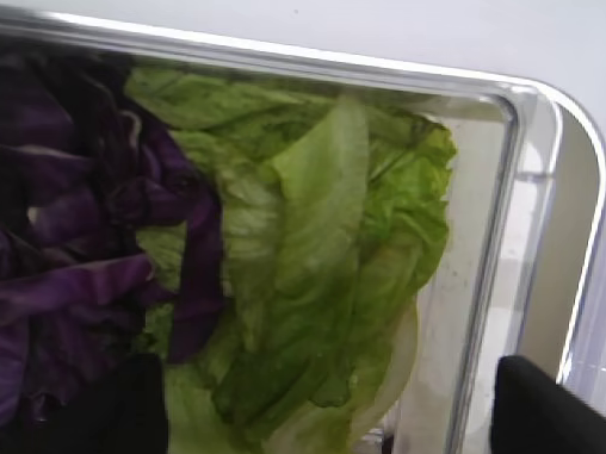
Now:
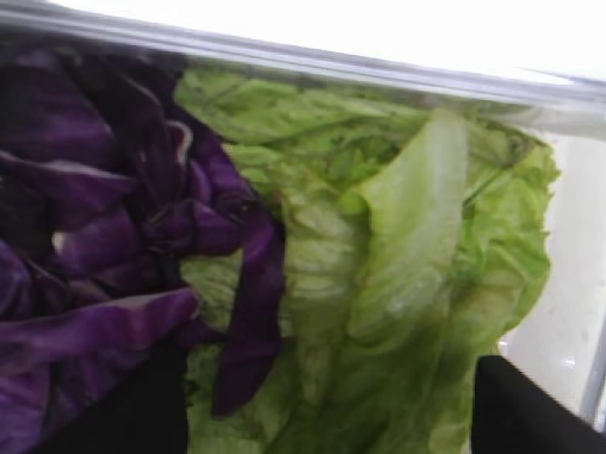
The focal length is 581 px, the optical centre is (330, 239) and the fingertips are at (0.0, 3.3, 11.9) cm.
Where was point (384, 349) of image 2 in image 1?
[306, 300]
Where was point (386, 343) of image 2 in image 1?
[307, 295]
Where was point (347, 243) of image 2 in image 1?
[272, 211]
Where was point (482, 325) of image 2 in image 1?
[386, 278]
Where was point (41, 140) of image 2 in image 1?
[13, 127]
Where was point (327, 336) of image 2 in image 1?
[260, 292]
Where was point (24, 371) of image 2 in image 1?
[6, 324]
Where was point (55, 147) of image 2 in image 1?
[25, 133]
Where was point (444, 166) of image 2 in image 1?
[348, 143]
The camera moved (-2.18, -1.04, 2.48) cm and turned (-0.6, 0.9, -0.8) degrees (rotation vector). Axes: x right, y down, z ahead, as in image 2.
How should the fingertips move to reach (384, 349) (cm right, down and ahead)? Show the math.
Same point in image 1: (306, 300)
Lens distortion: small
Without the rotation = (306, 300) rotated by (0.6, -0.9, 0.8) degrees = (296, 293)
Shift in x = 296 - 384 = -88 px
Pixels from centre = 296 - 330 = -34 px
Depth = (focal length * move right - pixels from centre * move ahead) / shift = (581 * (-2.18) - (-34) * 2.48) / (-88) = (-1266.58 - (-84.32)) / (-88) = -1182.26 / (-88) = 13.4 cm
Right of the camera = (x - centre x) * depth / focal length = (384 - 330) * 13.4 / 581 = 1.2 cm
Down from the camera = (y - centre y) * depth / focal length = (349 - 239) * 13.4 / 581 = 2.5 cm
Offset = (right, down, depth) - fingertips = (1.2, 2.5, 13.4) - (0.0, 3.3, 11.9) = (1.2, -0.8, 1.5) cm
Would the fingertips close on that exact spot? no
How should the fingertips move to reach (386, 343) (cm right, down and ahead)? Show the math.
Same point in image 1: (307, 295)
Lens distortion: small
Without the rotation = (307, 295) rotated by (0.6, -0.9, 0.8) degrees = (297, 289)
Shift in x = 297 - 386 = -89 px
Pixels from centre = 297 - 330 = -33 px
Depth = (focal length * move right - pixels from centre * move ahead) / shift = (581 * (-2.18) - (-33) * 2.48) / (-89) = (-1266.58 - (-81.84)) / (-89) = -1184.74 / (-89) = 13.3 cm
Right of the camera = (x - centre x) * depth / focal length = (386 - 330) * 13.3 / 581 = 1.3 cm
Down from the camera = (y - centre y) * depth / focal length = (343 - 239) * 13.3 / 581 = 2.4 cm
Offset = (right, down, depth) - fingertips = (1.3, 2.4, 13.3) - (0.0, 3.3, 11.9) = (1.3, -0.9, 1.4) cm
Would the fingertips close on that exact spot? no
